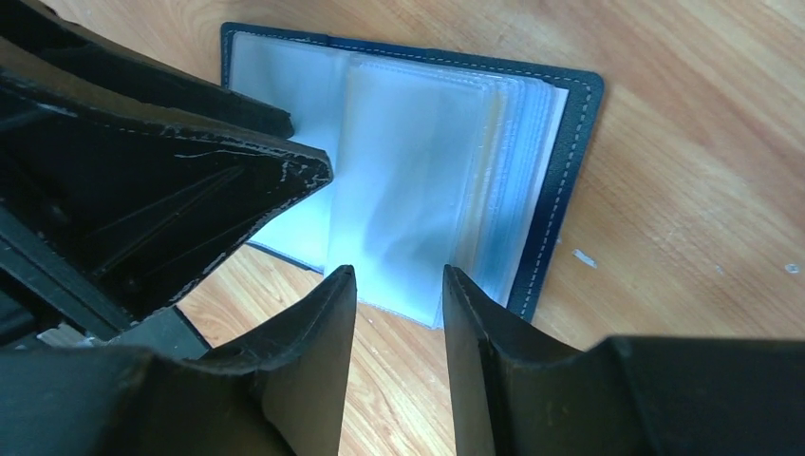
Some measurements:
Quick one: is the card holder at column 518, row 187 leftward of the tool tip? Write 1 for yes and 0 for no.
0
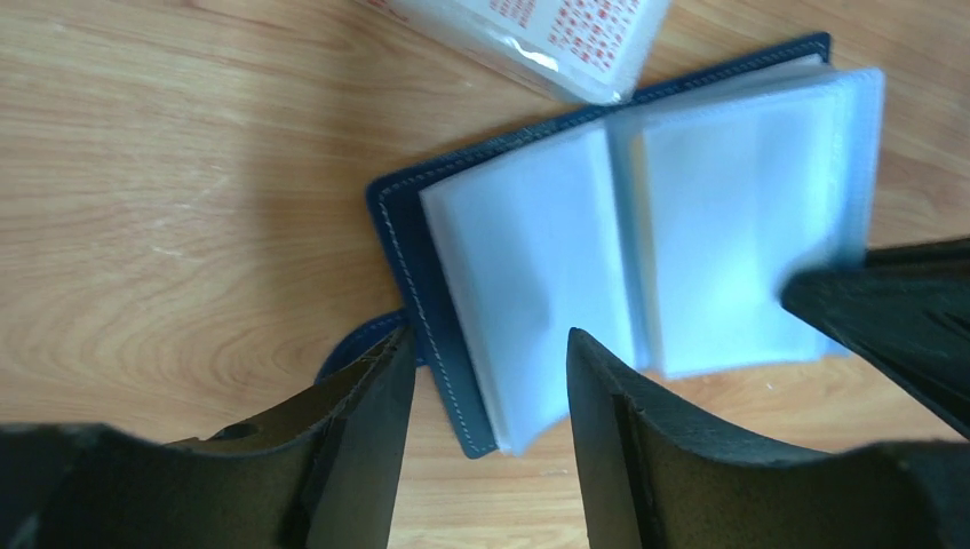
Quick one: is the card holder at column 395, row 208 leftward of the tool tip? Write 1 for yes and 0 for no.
1
